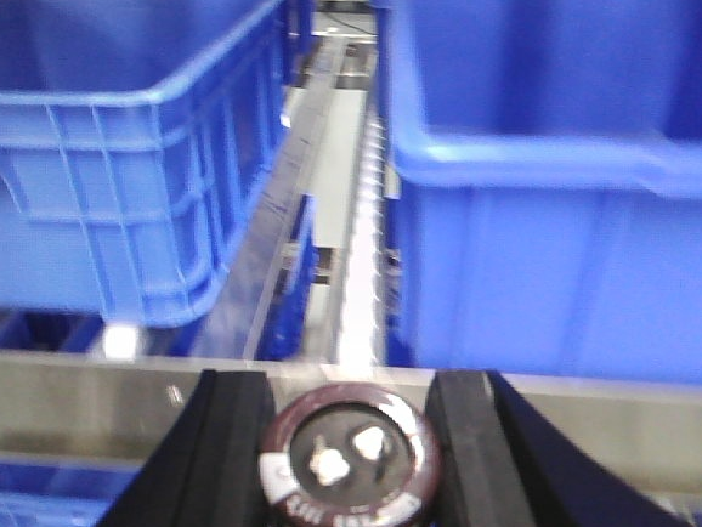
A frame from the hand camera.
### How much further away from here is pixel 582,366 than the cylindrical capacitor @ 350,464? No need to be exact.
274 millimeters

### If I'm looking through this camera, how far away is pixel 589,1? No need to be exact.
654 millimeters

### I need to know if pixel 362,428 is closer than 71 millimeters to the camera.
no

